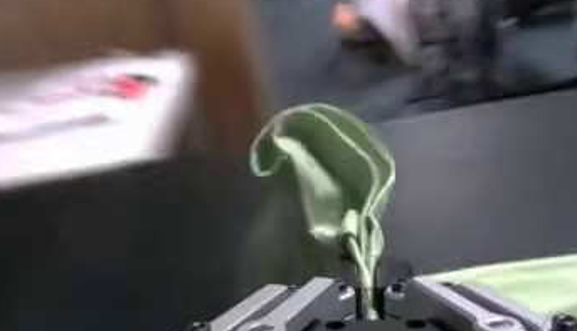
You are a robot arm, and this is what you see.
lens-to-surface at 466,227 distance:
16.4 inches
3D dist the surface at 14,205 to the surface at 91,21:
33.6 inches
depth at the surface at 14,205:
23.1 inches
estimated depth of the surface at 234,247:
17.8 inches
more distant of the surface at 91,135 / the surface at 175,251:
the surface at 91,135
